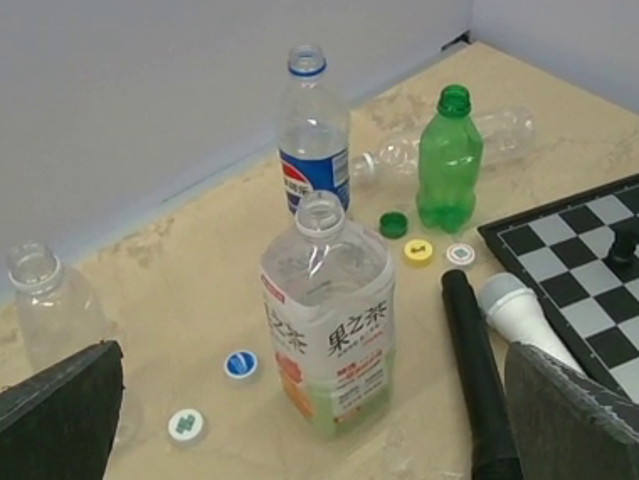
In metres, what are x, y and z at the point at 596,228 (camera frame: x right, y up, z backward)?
(0.280, 0.012, -0.652)

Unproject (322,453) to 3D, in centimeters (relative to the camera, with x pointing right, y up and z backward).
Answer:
(0.2, -17.3, -52.8)

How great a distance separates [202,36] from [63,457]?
642 mm

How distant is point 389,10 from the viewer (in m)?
0.866

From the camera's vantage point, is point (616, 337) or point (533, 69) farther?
point (533, 69)

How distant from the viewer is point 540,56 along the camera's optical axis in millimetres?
926

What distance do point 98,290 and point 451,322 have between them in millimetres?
354

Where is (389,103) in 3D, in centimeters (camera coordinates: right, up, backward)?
(9.3, 18.0, -86.7)

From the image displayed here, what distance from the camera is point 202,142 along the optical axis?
775 millimetres

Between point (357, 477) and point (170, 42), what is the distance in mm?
461

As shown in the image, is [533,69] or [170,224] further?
[533,69]

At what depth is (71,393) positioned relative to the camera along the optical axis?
12.2cm

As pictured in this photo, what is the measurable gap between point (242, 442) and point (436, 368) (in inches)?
7.02

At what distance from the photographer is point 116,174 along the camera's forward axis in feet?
2.360

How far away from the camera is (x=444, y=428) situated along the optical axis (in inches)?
21.03

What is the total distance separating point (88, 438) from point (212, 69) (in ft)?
2.131

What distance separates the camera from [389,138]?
74.0 centimetres

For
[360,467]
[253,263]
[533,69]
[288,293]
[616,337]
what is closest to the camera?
[288,293]

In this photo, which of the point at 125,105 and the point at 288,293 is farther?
the point at 125,105

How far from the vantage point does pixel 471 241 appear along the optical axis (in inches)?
26.50

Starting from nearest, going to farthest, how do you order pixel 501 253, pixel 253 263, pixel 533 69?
pixel 501 253
pixel 253 263
pixel 533 69

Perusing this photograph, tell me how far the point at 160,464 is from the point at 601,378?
36.9 cm

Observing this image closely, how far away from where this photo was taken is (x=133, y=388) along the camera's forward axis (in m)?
0.586
